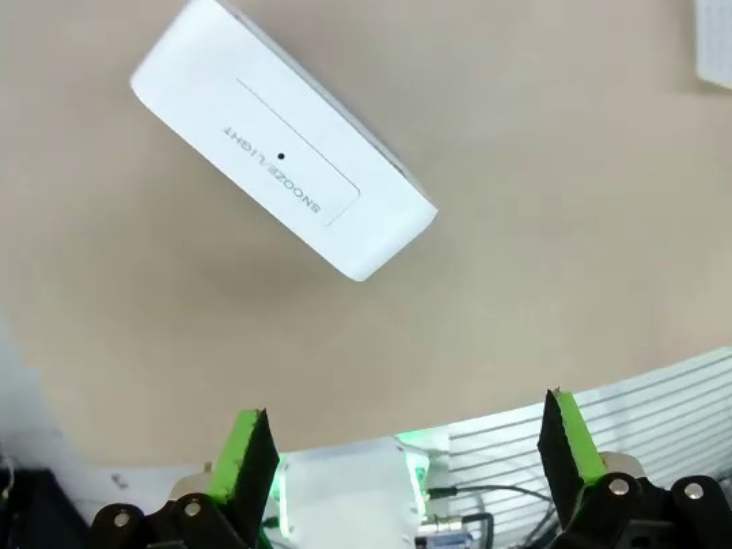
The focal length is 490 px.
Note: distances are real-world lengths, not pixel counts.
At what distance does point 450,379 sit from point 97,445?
0.263m

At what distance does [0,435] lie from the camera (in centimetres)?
142.6

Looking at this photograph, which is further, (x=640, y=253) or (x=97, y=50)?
(x=640, y=253)

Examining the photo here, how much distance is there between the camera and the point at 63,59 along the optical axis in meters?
0.210

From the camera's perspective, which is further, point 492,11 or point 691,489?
point 492,11

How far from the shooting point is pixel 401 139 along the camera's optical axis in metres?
0.257

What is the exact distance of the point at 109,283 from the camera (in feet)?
0.872

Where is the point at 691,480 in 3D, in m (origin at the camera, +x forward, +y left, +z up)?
(0.082, -0.069, -0.044)

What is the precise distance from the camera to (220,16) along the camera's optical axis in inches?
6.14

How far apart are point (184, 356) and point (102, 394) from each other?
72mm

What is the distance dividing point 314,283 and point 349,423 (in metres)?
0.110

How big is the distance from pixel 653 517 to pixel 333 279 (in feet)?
0.734

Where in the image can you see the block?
(284, 136)

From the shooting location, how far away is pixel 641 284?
0.321 m

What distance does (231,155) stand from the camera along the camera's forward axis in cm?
17.7

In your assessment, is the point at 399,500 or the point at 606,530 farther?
the point at 399,500

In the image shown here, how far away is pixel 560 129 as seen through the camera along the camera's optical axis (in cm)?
26.6

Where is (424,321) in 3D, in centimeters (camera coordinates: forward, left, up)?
(30.6, -3.6, -2.9)
